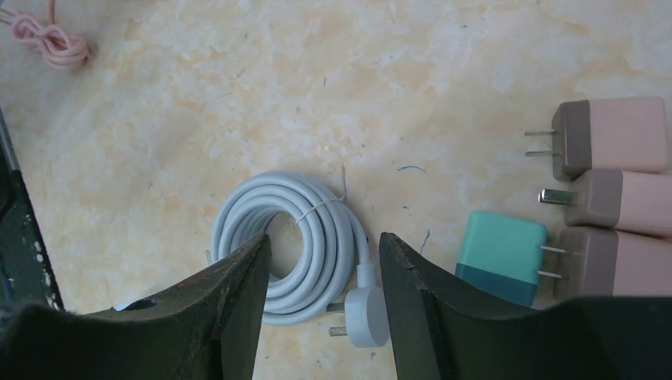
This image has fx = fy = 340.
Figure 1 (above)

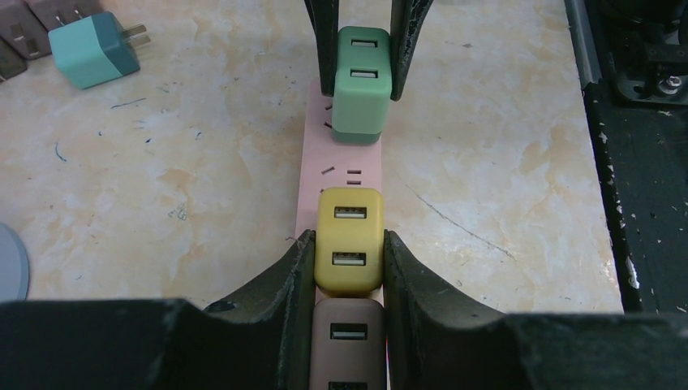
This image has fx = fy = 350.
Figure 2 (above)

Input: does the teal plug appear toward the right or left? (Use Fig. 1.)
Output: right
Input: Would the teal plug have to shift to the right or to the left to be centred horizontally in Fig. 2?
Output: right
